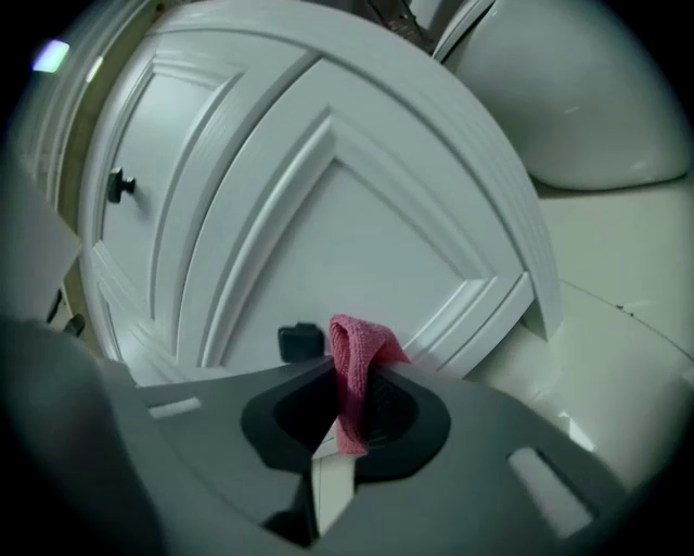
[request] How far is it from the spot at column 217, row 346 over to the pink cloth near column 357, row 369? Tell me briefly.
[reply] About 0.120 metres, straight-line.
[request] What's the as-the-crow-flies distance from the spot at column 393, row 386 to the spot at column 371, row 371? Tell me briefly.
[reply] About 0.017 metres.
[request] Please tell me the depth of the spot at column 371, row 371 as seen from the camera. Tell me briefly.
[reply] Roughly 0.083 metres from the viewpoint.
